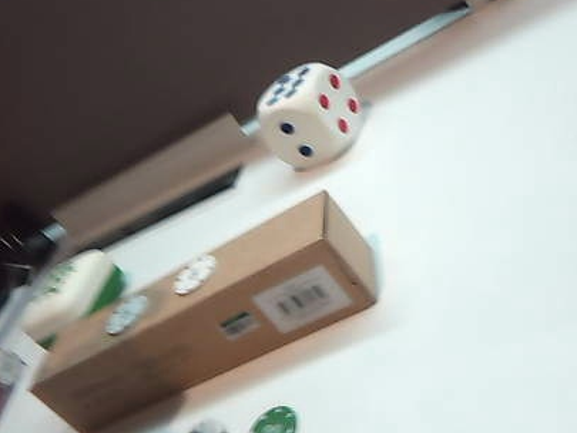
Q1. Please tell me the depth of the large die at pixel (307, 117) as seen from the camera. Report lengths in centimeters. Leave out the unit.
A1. 64.0

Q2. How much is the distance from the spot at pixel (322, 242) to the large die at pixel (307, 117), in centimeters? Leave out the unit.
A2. 23.5

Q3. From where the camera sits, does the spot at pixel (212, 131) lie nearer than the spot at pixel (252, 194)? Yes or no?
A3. No

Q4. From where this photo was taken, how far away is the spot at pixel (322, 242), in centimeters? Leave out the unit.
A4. 43.6

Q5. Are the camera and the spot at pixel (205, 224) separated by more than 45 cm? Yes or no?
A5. Yes

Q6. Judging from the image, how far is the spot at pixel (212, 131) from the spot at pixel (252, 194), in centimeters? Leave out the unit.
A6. 15.6

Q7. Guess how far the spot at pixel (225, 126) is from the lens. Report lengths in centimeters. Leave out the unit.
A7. 83.9

